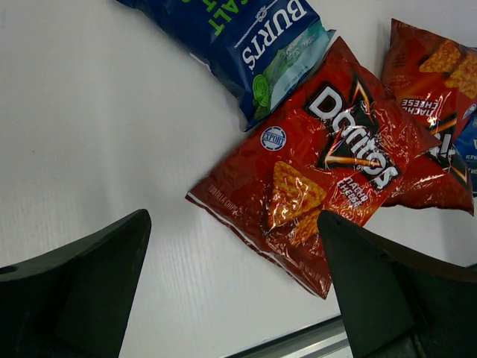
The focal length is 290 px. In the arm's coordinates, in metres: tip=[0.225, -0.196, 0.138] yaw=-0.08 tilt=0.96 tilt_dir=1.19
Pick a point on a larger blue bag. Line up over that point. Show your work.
Larger blue bag: at (261, 46)
Where the gripper would land: (181, 205)
Error right in the picture ≈ 0.058 m
Error up in the picture ≈ 0.143 m
Picture right, in the arm's axes = (cos(yaw), sin(yaw)) = (cos(-0.08), sin(-0.08)) = (0.997, -0.080)
Picture up, in the arm's axes = (-sin(yaw), cos(yaw)) = (0.080, 0.997)
Move = error right × picture right + error up × picture up = 0.058 × (0.997, -0.080) + 0.143 × (0.080, 0.997) = (0.069, 0.138) m
Target = tip + move = (0.225, -0.196) + (0.069, 0.138) = (0.294, -0.058) m
Distance to move = √(0.069² + 0.138²) = 0.154 m
Lined up before the move (within 0.02 m)? 0.154 ≥ 0.02, so no
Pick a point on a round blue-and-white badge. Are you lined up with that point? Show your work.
Round blue-and-white badge: at (273, 137)
Where the gripper would land: (181, 205)
Error right in the picture ≈ 0.077 m
Error up in the picture ≈ 0.064 m
Picture right, in the arm's axes = (cos(yaw), sin(yaw)) = (cos(-0.08), sin(-0.08)) = (0.997, -0.080)
Picture up, in the arm's axes = (-sin(yaw), cos(yaw)) = (0.080, 0.997)
Move = error right × picture right + error up × picture up = 0.077 × (0.997, -0.080) + 0.064 × (0.080, 0.997) = (0.082, 0.058) m
Target = tip + move = (0.225, -0.196) + (0.082, 0.058) = (0.307, -0.138) m
Distance to move = √(0.082² + 0.058²) = 0.100 m
Lined up (within 0.02 m)? 0.100 ≥ 0.02, so no
